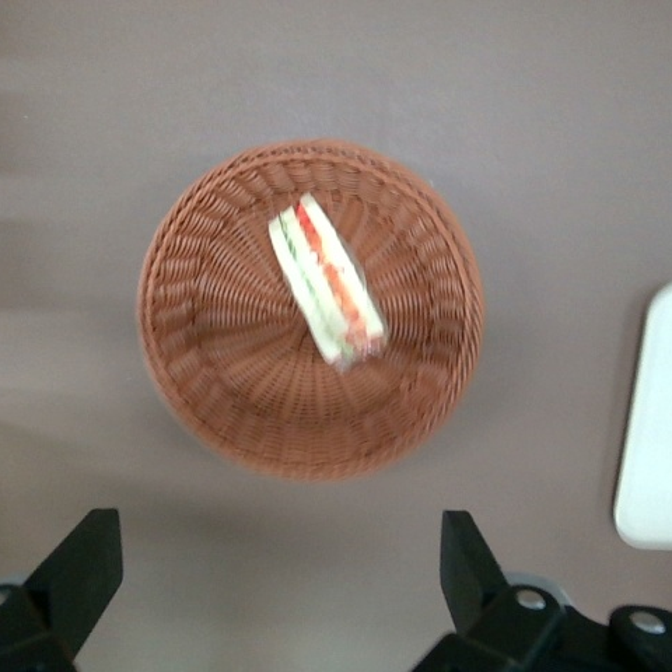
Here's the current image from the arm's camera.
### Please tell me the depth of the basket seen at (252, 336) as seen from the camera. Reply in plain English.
Maybe 0.506 m.

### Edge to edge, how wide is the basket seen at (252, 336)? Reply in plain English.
I'd estimate 0.290 m.

